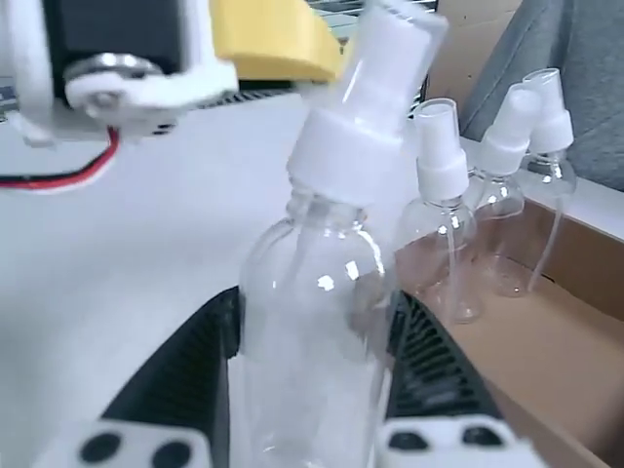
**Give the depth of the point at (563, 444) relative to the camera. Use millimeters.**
173

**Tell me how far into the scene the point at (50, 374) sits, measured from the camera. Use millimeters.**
264

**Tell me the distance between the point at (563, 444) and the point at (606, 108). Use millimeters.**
387

